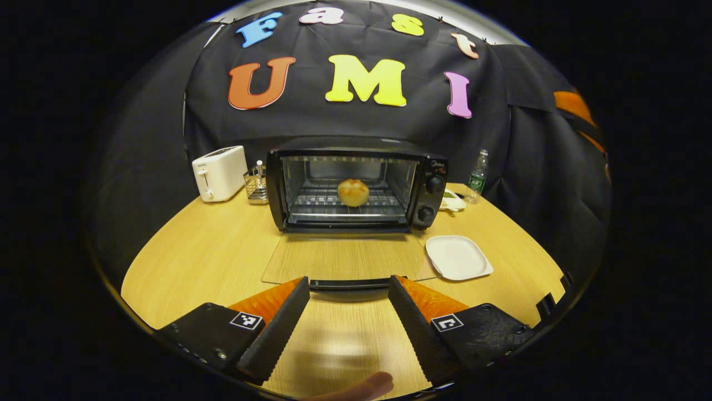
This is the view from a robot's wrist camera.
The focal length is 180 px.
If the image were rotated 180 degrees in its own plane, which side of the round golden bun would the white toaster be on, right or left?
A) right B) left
A
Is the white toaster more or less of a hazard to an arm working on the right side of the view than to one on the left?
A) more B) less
B
